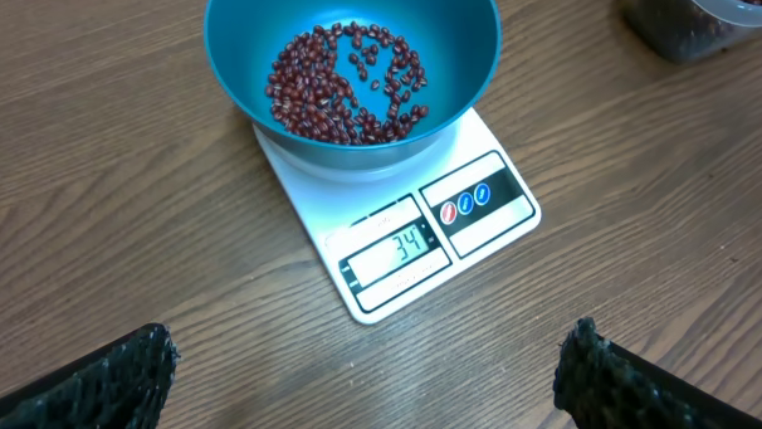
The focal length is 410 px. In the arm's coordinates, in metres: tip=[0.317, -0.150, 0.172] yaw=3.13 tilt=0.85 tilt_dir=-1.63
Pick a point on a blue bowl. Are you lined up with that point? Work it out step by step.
Blue bowl: pixel (435, 9)
Where the gripper would land if lowered straight down: (356, 364)
Error right in the image ≈ 0.047 m
Error up in the image ≈ 0.226 m
Image right, in the arm's axes = (cos(yaw), sin(yaw)) = (cos(3.13), sin(3.13)) = (-1.000, 0.012)
Image up, in the arm's axes = (-sin(yaw), cos(yaw)) = (-0.012, -1.000)
Move = error right * image right + error up * image up = 0.047 * (-1.000, 0.012) + 0.226 * (-0.012, -1.000) = (-0.050, -0.225) m
Goal = tip + move = (0.317, -0.150) + (-0.050, -0.225) = (0.267, -0.375) m
Distance to move = sqrt((-0.050)^2 + (-0.225)^2) = 0.230 m
Lined up (within 0.02 m)? 0.230 >= 0.02, so no
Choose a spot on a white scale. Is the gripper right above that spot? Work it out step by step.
White scale: pixel (406, 220)
Where the gripper would land if lowered straight down: (356, 364)
Error right in the image ≈ 0.031 m
Error up in the image ≈ 0.089 m
Image right, in the arm's axes = (cos(yaw), sin(yaw)) = (cos(3.13), sin(3.13)) = (-1.000, 0.012)
Image up, in the arm's axes = (-sin(yaw), cos(yaw)) = (-0.012, -1.000)
Move = error right * image right + error up * image up = 0.031 * (-1.000, 0.012) + 0.089 * (-0.012, -1.000) = (-0.032, -0.089) m
Goal = tip + move = (0.317, -0.150) + (-0.032, -0.089) = (0.285, -0.239) m
Distance to move = sqrt((-0.032)^2 + (-0.089)^2) = 0.095 m
Lined up (within 0.02 m)? 0.095 >= 0.02, so no
